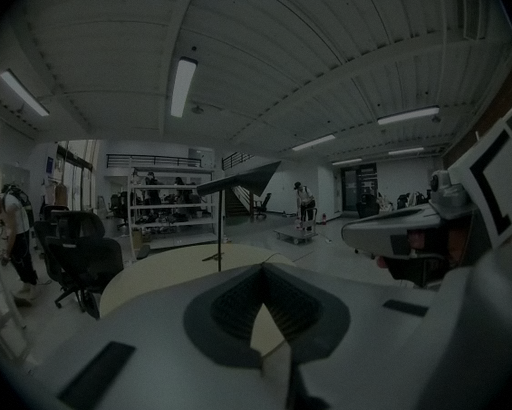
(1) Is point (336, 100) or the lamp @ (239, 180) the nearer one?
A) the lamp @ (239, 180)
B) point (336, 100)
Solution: A)
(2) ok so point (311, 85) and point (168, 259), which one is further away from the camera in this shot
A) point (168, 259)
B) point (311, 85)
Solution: B)
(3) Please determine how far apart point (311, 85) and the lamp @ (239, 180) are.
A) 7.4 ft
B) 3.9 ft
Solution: A)
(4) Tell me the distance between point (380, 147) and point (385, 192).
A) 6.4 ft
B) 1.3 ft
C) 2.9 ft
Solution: A)
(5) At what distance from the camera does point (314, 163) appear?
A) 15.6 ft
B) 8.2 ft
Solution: A)
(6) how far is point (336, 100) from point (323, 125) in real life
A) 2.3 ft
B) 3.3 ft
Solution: B)
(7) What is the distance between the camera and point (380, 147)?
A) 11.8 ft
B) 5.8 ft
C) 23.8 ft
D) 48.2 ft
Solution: A)
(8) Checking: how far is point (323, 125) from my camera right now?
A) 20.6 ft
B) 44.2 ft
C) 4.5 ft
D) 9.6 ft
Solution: D)
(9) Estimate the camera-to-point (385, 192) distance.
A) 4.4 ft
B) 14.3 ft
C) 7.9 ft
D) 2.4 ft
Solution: B)
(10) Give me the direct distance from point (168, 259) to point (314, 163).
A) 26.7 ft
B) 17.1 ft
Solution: B)
